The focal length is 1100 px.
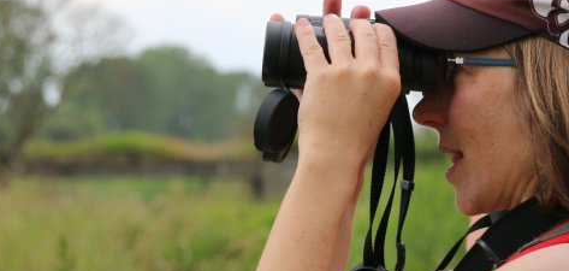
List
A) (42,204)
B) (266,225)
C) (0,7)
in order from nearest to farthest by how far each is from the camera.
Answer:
(266,225) → (42,204) → (0,7)

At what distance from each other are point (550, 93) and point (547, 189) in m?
0.14

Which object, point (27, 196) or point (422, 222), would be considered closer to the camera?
point (422, 222)

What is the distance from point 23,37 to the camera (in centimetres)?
2701

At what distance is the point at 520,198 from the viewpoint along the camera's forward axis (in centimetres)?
170

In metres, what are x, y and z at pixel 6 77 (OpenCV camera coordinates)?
(-6.66, -1.40, 27.22)

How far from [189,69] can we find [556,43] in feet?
131

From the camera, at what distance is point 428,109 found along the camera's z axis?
5.70 feet

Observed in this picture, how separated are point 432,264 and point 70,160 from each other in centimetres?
1524

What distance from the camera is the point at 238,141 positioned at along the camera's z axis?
25397mm

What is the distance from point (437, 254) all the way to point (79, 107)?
81.6 feet

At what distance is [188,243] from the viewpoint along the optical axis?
998cm

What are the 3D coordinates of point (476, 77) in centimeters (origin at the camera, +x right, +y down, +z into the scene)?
(29, -9, 167)

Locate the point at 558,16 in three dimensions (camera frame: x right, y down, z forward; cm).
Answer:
(41, -18, 160)

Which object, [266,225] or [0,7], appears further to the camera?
[0,7]

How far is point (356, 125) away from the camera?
162 centimetres

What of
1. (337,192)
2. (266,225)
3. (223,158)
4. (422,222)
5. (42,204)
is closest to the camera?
(337,192)

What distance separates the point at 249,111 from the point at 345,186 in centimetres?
2679

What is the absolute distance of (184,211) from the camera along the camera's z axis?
12232 mm

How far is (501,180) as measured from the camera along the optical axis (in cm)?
168

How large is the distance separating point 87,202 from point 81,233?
11.0 ft

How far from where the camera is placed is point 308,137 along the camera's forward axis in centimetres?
163

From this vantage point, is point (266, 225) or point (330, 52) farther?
point (266, 225)
